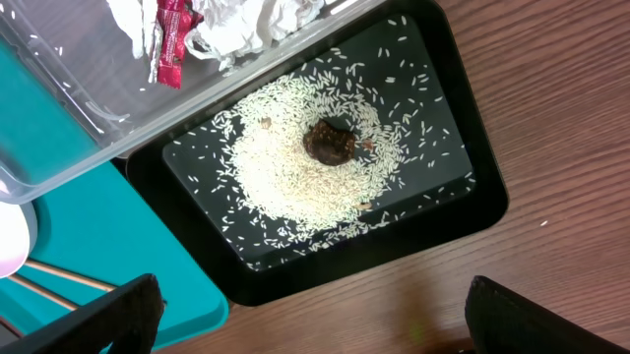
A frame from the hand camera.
the black tray at (427, 229) L/R - Right.
camera range to the black tray at (427, 229) - 28.7 cm.
